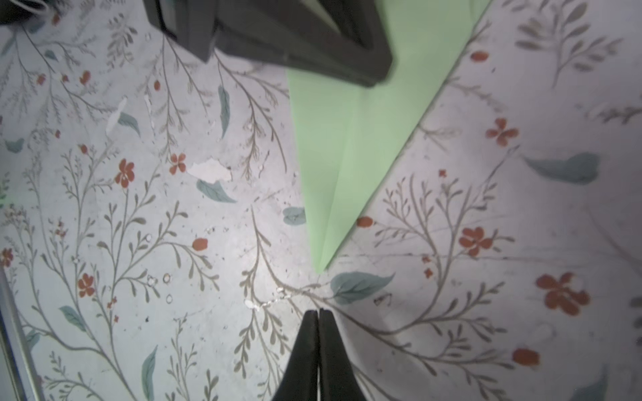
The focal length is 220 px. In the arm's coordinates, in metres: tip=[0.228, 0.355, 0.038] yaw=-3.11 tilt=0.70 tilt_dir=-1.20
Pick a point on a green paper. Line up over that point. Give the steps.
Green paper: at (355, 124)
Spot straight below the gripper: (328, 308)
Offset right in the picture ≈ 0.017 m
Offset up in the picture ≈ 0.091 m
Picture right, in the arm's axes = (cos(yaw), sin(yaw)) = (cos(-3.11), sin(-3.11)) = (-1.000, -0.032)
Picture up, in the arm's axes = (-sin(yaw), cos(yaw)) = (0.032, -1.000)
Move = offset right * picture right + offset up * picture up = 0.017 * (-1.000, -0.032) + 0.091 * (0.032, -1.000) = (-0.014, -0.092) m
Target = tip + move = (0.228, 0.355) + (-0.014, -0.092) = (0.214, 0.263) m
Distance to move = sqrt((-0.014)^2 + (-0.092)^2) = 0.093 m
Lined up to begin with (within 0.02 m)? 0.093 >= 0.02, so no
